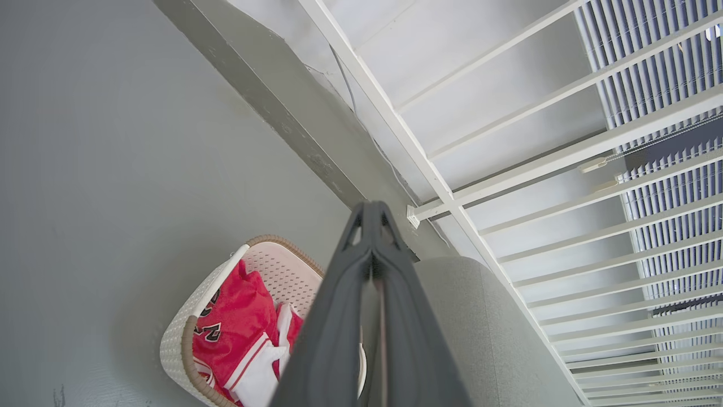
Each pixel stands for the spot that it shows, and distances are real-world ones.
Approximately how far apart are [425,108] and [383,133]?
0.587ft

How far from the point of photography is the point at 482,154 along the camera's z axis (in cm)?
107.0

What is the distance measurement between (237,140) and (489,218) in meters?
1.05

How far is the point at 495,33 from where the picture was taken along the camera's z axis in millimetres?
827

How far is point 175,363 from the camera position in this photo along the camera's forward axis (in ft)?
0.99

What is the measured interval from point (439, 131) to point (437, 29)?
1.134 ft

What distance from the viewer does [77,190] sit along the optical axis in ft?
1.19

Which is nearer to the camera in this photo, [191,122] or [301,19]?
[191,122]

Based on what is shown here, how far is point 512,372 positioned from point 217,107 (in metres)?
0.82

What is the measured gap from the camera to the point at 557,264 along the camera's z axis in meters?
1.17

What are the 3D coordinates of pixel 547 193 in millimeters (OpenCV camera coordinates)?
(737, -6, 1065)

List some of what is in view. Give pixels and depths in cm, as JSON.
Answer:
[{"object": "basket", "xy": [283, 271], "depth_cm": 48.9}]

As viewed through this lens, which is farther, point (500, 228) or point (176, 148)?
point (500, 228)

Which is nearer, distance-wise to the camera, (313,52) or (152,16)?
(152,16)

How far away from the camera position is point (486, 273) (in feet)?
2.21

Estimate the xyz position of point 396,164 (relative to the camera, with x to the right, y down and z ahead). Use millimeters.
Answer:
(150, -126, 1142)

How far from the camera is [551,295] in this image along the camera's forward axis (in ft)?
4.13

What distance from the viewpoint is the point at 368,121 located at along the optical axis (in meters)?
1.04
